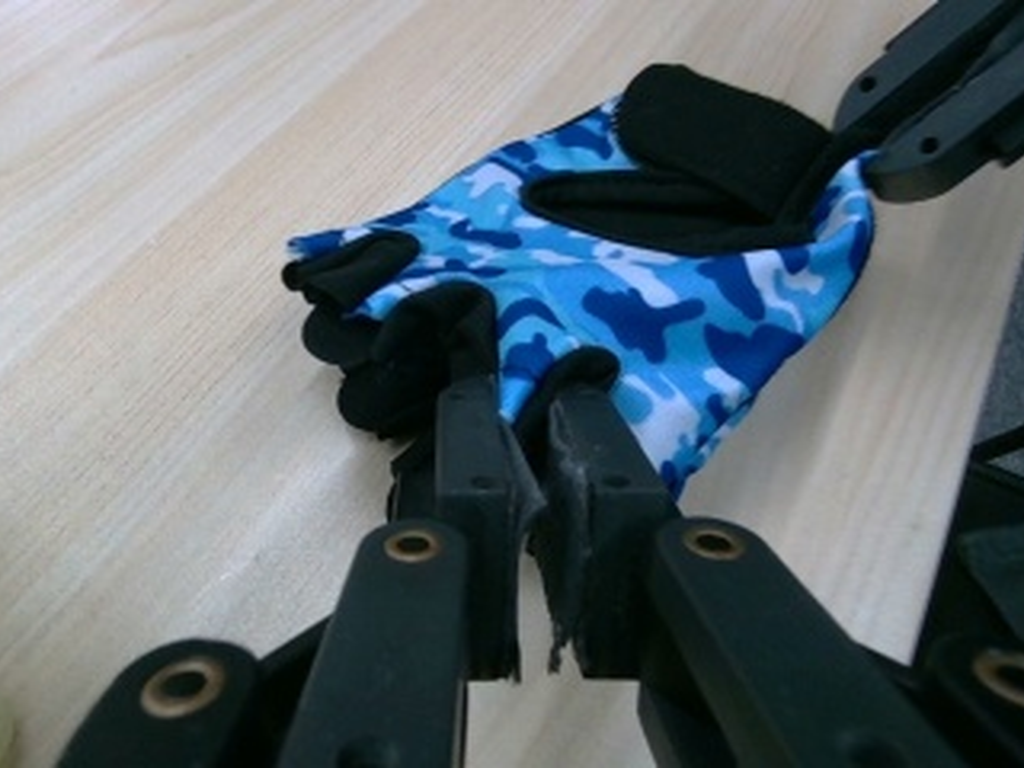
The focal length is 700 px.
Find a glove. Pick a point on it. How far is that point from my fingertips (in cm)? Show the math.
Where the fingertips would meet: pixel (527, 423), depth ≈ 11.2 cm
Glove: pixel (632, 257), depth ≈ 13.8 cm
Ahead = object depth − fingertip depth = 13.8 − 11.2 = 2.6 cm
Right of the fingertips ≈ 2.3 cm
Down from the fingertips ≈ -3.1 cm
Distance = √(ahead² + right² + down²) = √(2.6² + 2.3² + (-3.1)²) = 4.7 cm
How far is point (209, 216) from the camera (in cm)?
18.2
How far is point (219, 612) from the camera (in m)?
0.129
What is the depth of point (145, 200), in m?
0.185
